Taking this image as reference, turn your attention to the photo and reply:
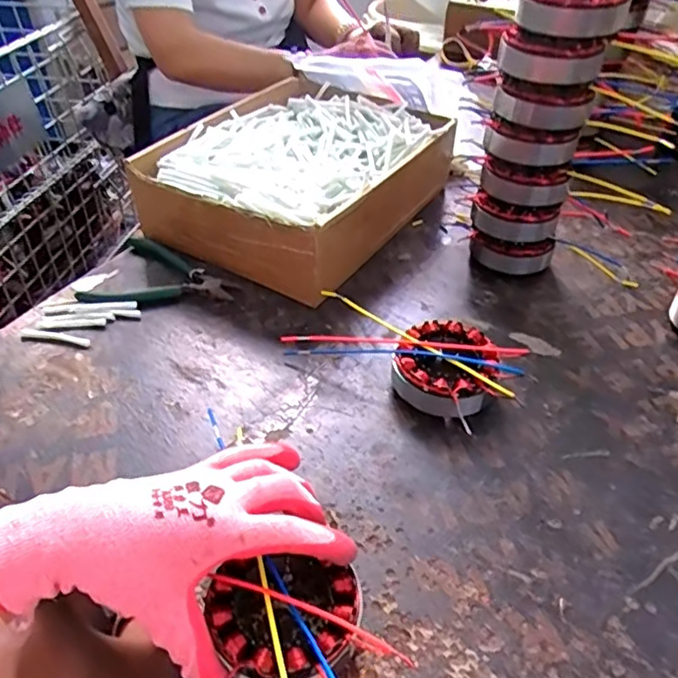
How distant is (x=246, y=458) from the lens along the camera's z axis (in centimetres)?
36.8

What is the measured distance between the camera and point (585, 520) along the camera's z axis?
41.5 cm

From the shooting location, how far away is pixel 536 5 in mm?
486

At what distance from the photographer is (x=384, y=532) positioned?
16.13 inches

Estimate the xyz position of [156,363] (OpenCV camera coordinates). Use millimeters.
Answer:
(-160, 22, 524)

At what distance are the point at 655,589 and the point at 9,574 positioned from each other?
0.373 meters

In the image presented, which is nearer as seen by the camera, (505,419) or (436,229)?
(505,419)

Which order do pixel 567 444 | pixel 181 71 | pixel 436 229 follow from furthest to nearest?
pixel 181 71 > pixel 436 229 > pixel 567 444

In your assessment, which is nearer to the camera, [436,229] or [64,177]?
[436,229]

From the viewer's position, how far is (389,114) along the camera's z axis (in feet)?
2.371

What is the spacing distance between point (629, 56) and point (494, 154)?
359 mm

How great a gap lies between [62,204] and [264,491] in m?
1.136

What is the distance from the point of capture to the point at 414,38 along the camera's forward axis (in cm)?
97.9

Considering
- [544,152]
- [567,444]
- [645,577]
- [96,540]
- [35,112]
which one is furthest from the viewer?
[35,112]

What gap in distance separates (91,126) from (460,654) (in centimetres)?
120.8

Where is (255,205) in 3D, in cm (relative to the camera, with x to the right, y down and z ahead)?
(-7.6, -12.2, 54.3)

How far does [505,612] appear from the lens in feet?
1.213

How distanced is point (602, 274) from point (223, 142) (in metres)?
0.436

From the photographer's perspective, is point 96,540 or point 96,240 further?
point 96,240

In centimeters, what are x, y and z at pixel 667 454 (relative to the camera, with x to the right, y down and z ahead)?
(25.3, 8.9, 46.1)

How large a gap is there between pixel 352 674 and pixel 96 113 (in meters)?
1.140

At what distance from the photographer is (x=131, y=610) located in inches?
11.90

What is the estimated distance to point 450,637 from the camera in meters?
0.357
